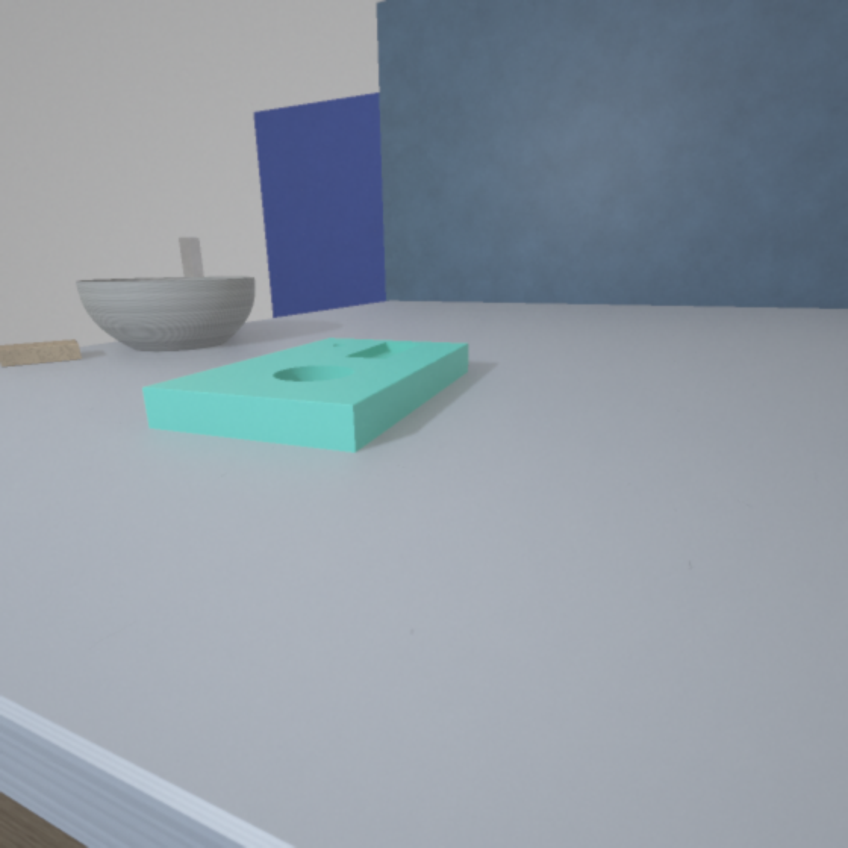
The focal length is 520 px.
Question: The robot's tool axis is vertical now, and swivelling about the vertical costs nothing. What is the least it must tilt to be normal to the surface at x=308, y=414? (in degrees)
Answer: 90

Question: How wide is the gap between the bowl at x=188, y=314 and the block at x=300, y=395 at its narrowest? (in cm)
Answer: 15

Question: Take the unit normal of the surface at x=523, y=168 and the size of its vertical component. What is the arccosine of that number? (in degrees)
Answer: 90

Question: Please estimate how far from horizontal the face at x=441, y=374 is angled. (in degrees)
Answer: 90

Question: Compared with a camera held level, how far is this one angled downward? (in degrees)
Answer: 17

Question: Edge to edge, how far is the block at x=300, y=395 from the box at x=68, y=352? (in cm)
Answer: 24

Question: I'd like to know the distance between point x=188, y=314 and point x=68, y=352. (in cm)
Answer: 11

